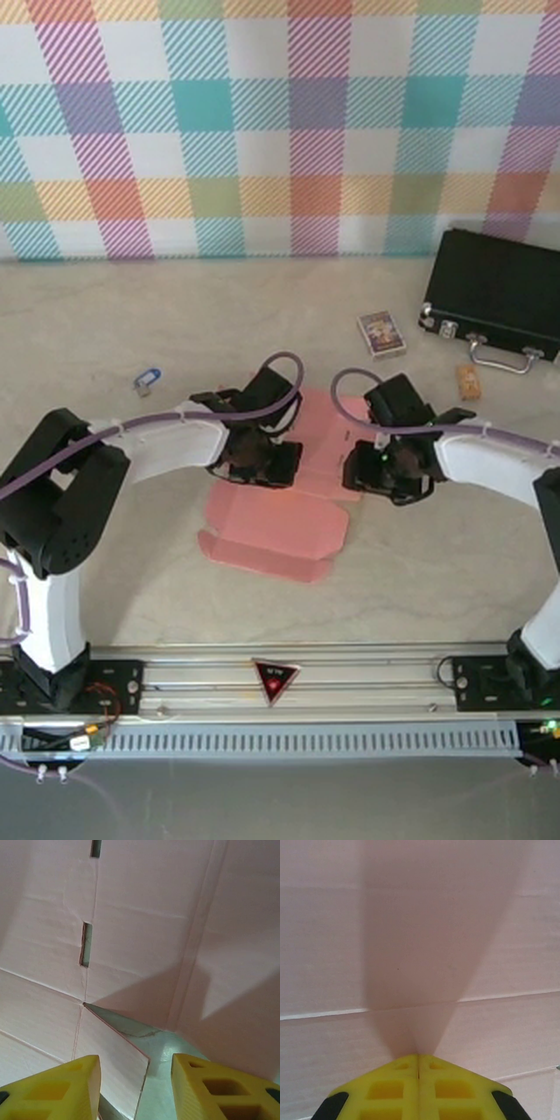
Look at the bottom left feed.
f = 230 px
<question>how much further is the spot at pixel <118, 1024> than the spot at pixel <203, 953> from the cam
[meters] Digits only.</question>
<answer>0.021</answer>
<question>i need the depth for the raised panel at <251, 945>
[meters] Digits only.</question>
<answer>0.081</answer>
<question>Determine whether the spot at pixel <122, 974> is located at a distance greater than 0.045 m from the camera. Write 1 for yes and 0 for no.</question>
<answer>1</answer>
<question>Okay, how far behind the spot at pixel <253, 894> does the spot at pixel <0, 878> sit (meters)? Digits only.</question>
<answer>0.033</answer>
